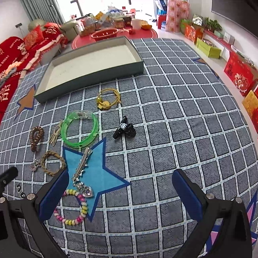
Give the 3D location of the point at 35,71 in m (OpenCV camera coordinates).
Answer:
(-0.417, -0.272, 0.390)

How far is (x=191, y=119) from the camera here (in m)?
0.206

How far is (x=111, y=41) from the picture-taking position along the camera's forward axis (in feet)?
1.146

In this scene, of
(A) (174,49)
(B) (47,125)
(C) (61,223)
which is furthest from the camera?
(A) (174,49)

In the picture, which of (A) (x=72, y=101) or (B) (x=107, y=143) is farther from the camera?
(A) (x=72, y=101)

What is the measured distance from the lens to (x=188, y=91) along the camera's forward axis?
237 mm

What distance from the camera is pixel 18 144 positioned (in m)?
0.218

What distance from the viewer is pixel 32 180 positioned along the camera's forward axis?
17.3 centimetres

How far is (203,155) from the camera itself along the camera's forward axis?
17.3 centimetres

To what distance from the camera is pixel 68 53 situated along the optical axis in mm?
340

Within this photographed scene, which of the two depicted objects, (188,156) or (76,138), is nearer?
(188,156)

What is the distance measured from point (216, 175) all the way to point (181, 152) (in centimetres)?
7.8

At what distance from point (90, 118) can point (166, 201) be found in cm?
19.5

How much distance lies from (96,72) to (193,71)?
9.72 inches

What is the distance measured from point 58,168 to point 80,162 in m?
0.049

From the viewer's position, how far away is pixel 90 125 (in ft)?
0.713

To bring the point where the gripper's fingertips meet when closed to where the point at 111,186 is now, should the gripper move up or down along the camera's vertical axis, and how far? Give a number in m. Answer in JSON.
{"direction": "down", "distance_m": 0.042}

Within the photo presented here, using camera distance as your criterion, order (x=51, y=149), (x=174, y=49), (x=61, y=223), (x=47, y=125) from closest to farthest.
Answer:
(x=61, y=223)
(x=51, y=149)
(x=47, y=125)
(x=174, y=49)

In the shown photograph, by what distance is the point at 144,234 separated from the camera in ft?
0.411

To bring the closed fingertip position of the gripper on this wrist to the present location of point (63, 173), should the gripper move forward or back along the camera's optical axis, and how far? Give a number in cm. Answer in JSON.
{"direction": "back", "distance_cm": 4.2}

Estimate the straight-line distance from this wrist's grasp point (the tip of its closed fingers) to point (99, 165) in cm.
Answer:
6.9

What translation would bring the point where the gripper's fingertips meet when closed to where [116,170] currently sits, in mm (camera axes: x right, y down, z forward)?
(-10, 20, 51)

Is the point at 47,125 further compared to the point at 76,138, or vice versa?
the point at 47,125

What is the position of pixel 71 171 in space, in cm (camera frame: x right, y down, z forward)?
(-9.6, 7.1, 18.1)

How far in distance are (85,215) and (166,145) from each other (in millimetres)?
169

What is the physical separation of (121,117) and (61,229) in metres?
0.233

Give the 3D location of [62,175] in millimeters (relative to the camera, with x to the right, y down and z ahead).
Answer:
(-53, 37, 83)
